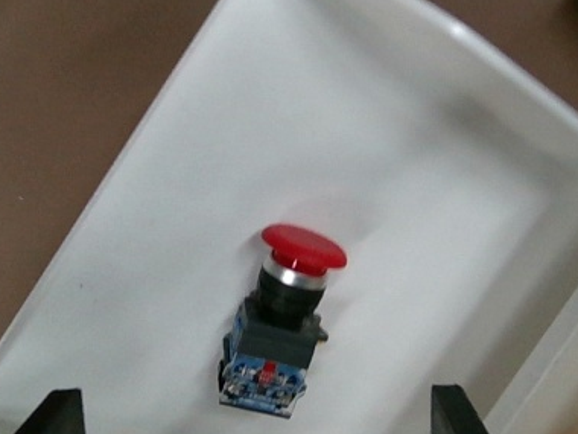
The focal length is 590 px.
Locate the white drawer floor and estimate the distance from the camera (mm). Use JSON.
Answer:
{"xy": [155, 271], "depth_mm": 268}

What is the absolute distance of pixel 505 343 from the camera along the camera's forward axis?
279mm

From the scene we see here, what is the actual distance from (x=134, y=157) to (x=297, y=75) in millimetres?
78

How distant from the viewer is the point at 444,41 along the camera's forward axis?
0.723 feet

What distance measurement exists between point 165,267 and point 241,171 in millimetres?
56

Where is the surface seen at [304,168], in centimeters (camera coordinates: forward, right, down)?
(26.5, 0.7, -2.2)

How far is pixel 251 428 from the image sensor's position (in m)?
0.304

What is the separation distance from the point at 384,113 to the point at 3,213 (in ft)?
0.912

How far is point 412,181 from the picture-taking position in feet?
0.891

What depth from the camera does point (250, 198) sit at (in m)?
0.265

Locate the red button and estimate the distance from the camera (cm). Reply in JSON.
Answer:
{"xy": [289, 311], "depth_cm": 25.9}

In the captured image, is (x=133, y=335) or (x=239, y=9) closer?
(x=239, y=9)

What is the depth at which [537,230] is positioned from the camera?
271 millimetres

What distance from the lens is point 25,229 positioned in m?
0.405

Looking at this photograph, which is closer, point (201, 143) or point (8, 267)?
point (201, 143)

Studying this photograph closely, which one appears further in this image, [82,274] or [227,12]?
[82,274]

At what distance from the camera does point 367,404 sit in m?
0.306

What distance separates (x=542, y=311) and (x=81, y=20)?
1.054ft

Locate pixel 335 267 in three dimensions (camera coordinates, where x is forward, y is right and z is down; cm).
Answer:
(25.3, 2.0, 2.1)
